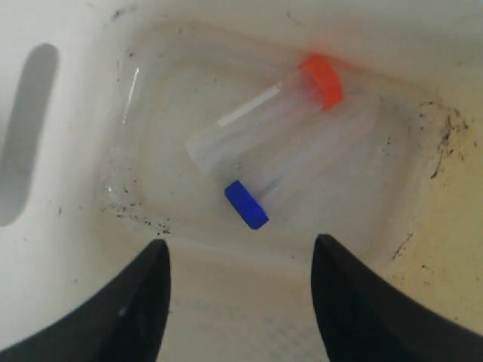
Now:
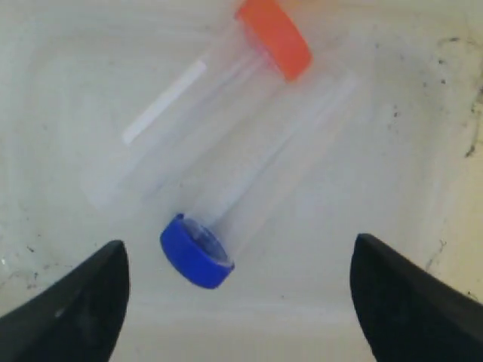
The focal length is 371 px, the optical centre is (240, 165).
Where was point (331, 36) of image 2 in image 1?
[355, 86]
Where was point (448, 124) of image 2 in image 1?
[421, 156]
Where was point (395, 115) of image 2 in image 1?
[388, 143]
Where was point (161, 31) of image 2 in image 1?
[251, 63]
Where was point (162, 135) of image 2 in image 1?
[236, 128]
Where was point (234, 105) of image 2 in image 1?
[286, 117]
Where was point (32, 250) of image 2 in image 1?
[126, 191]
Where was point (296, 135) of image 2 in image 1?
[323, 144]
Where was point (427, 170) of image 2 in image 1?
[404, 185]
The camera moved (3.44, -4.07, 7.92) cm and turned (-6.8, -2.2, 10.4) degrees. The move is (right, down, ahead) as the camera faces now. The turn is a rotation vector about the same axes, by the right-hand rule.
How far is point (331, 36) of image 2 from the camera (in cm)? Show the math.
In image 1: (355, 86)
Lens distortion: small
Without the rotation = (355, 86) rotated by (6.8, 2.2, -10.4) degrees = (354, 15)
Shift in x = 354 - 331 = 23 px
Pixels from centre = 354 - 240 = 114 px
Depth = (focal length × move right - pixels from centre × move ahead) / shift = (371 × 3.44 - 114 × 7.92) / 23 = (1276.24 - 902.88) / 23 = 373.36 / 23 = 16.2 cm
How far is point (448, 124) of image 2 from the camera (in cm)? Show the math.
In image 1: (421, 156)
Lens distortion: small
Without the rotation = (421, 156) rotated by (6.8, 2.2, -10.4) degrees = (433, 76)
Shift in y = 76 - 124 = -48 px
Pixels from centre = 76 - 165 = -89 px
Depth = (focal length × move down - pixels from centre × move ahead) / shift = (371 × (-4.07) - (-89) × 7.92) / (-48) = (-1509.97 - (-704.88)) / (-48) = -805.09 / (-48) = 16.8 cm
